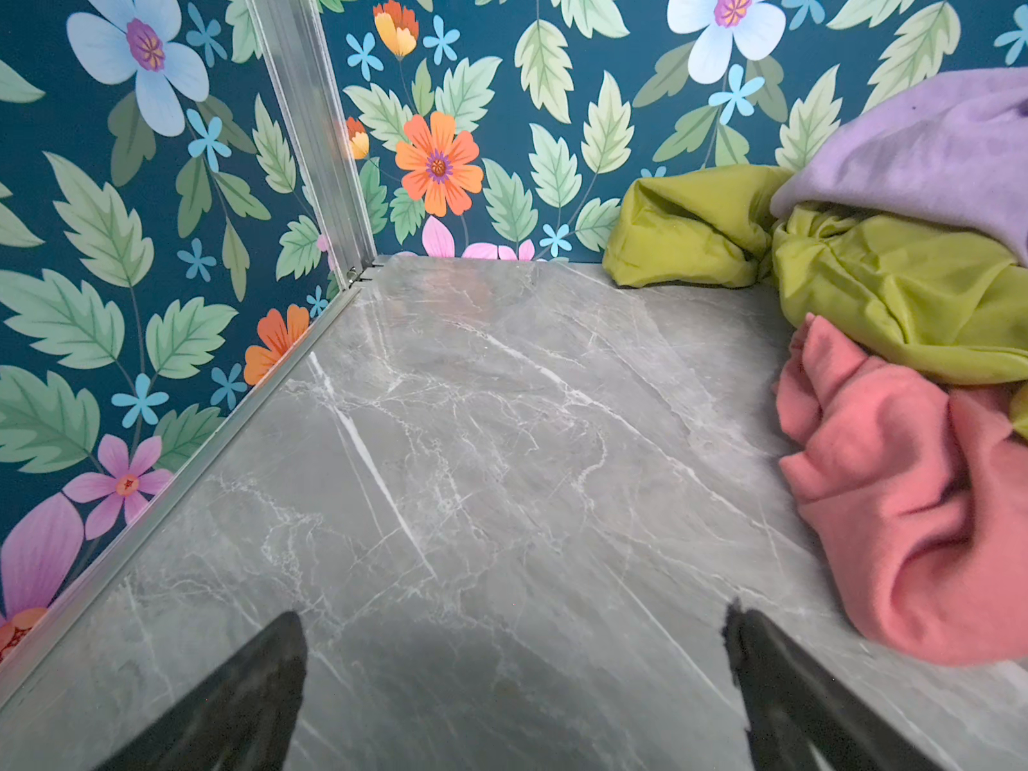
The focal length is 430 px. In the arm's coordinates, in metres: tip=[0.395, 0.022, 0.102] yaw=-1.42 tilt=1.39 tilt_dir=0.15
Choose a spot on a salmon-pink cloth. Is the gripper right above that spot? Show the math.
Salmon-pink cloth: pixel (987, 560)
Going straight down, the gripper lands at: (531, 767)
Error right in the picture ≈ 0.156 m
Error up in the picture ≈ 0.037 m
Picture right, in the arm's axes = (cos(yaw), sin(yaw)) = (cos(-1.42), sin(-1.42)) = (0.150, -0.989)
Picture up, in the arm's axes = (-sin(yaw), cos(yaw)) = (0.989, 0.150)
Move = error right × picture right + error up × picture up = 0.156 × (0.150, -0.989) + 0.037 × (0.989, 0.150) = (0.060, -0.149) m
Goal = tip + move = (0.395, 0.022) + (0.060, -0.149) = (0.455, -0.127) m
Length of the move = √(0.060² + (-0.149)²) = 0.161 m
Lined up (within 0.02 m)? 0.161 ≥ 0.02, so no
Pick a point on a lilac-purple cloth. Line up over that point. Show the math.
Lilac-purple cloth: pixel (1025, 153)
Going straight down, the gripper lands at: (531, 767)
Error right in the picture ≈ 0.248 m
Error up in the picture ≈ 0.183 m
Picture right, in the arm's axes = (cos(yaw), sin(yaw)) = (cos(-1.42), sin(-1.42)) = (0.150, -0.989)
Picture up, in the arm's axes = (-sin(yaw), cos(yaw)) = (0.989, 0.150)
Move = error right × picture right + error up × picture up = 0.248 × (0.150, -0.989) + 0.183 × (0.989, 0.150) = (0.218, -0.218) m
Goal = tip + move = (0.395, 0.022) + (0.218, -0.218) = (0.613, -0.196) m
Length of the move = √(0.218² + (-0.218)²) = 0.308 m
Lined up before the move (within 0.02 m)? 0.308 ≥ 0.02, so no
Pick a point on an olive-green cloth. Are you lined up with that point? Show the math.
Olive-green cloth: pixel (922, 290)
Going straight down, the gripper lands at: (531, 767)
Error right in the picture ≈ 0.196 m
Error up in the picture ≈ 0.146 m
Picture right, in the arm's axes = (cos(yaw), sin(yaw)) = (cos(-1.42), sin(-1.42)) = (0.150, -0.989)
Picture up, in the arm's axes = (-sin(yaw), cos(yaw)) = (0.989, 0.150)
Move = error right × picture right + error up × picture up = 0.196 × (0.150, -0.989) + 0.146 × (0.989, 0.150) = (0.174, -0.172) m
Goal = tip + move = (0.395, 0.022) + (0.174, -0.172) = (0.569, -0.150) m
Length of the move = √(0.174² + (-0.172)²) = 0.245 m
Lined up (within 0.02 m)? 0.245 ≥ 0.02, so no
